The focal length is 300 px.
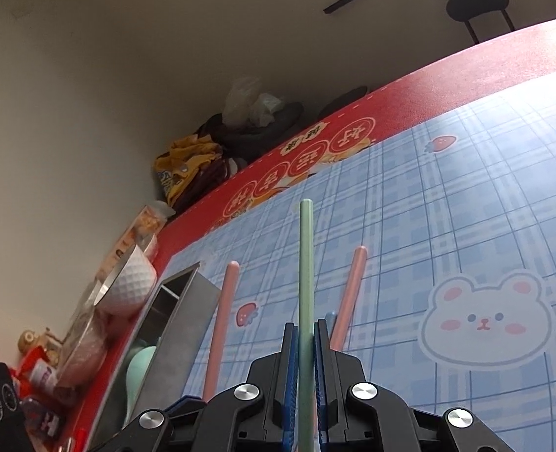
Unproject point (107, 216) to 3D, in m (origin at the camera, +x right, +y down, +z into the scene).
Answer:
(-0.570, -0.046, 0.900)

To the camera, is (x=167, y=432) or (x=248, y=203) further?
(x=248, y=203)

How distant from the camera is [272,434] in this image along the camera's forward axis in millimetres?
61

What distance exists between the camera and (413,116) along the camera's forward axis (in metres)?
0.300

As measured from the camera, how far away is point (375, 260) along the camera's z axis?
0.621 ft

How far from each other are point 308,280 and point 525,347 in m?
0.101

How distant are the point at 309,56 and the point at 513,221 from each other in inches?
45.03

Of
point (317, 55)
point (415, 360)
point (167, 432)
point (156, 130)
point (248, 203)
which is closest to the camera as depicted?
point (167, 432)

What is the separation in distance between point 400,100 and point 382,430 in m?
0.393

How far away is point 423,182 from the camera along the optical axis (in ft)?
0.692

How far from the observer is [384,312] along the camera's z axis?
0.156 m

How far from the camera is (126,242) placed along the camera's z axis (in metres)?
0.787

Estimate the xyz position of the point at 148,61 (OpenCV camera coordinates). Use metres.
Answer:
(-0.637, -0.812, 1.224)

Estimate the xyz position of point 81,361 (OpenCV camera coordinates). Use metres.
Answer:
(-0.358, 0.226, 0.417)

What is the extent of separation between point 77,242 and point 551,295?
1.023 meters

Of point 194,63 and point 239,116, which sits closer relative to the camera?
point 239,116

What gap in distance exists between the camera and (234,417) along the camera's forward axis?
0.064m

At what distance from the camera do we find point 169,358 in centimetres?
23.4

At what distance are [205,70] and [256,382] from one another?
4.556ft

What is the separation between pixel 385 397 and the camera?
67mm

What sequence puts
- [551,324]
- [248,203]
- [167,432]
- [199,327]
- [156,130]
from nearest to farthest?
[167,432], [551,324], [199,327], [248,203], [156,130]

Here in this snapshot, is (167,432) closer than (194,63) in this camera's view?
Yes

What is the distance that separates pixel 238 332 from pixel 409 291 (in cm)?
14.6
